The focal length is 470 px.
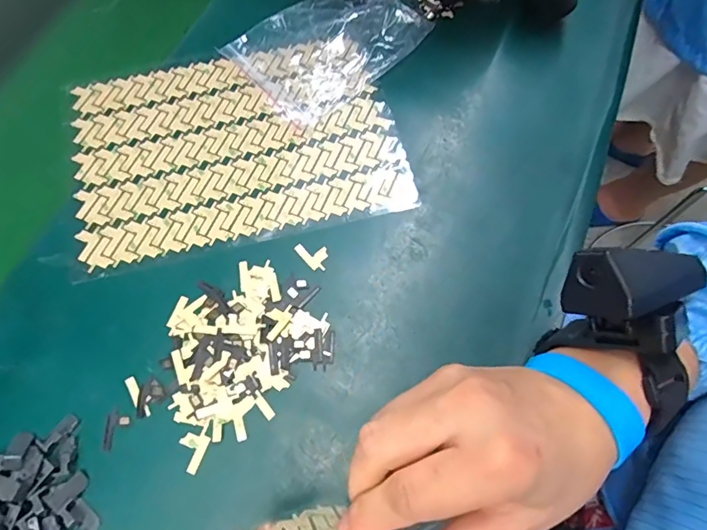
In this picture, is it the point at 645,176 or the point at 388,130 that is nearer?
the point at 388,130

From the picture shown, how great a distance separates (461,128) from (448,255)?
11.0 centimetres

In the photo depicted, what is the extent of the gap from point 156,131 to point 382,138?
0.582ft

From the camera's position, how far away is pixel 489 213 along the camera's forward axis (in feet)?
1.124

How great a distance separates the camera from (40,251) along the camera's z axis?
12.89 inches

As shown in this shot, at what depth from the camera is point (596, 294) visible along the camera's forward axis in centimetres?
20.4

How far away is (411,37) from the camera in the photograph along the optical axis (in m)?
0.396

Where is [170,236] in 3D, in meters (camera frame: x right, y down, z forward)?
(-0.131, -0.021, 0.334)

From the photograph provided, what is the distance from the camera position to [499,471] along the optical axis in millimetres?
163

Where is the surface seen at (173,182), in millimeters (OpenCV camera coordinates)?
(-135, -62, 350)

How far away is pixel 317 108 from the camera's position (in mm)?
370

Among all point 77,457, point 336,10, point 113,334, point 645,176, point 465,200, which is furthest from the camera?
point 645,176

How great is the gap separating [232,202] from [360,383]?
0.160 metres

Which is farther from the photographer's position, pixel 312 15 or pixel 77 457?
pixel 312 15

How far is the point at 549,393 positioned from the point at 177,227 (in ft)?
0.866

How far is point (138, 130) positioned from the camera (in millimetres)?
366

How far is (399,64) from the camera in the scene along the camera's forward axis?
38.8 cm

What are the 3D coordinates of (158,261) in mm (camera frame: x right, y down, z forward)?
(-136, -2, 327)

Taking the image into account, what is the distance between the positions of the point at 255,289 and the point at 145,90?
20.0 cm

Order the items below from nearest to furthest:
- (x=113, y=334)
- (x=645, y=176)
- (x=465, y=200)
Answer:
(x=113, y=334) → (x=465, y=200) → (x=645, y=176)

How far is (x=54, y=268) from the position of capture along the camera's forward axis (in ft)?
1.059

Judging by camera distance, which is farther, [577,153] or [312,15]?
[312,15]

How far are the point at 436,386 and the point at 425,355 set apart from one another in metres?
0.107
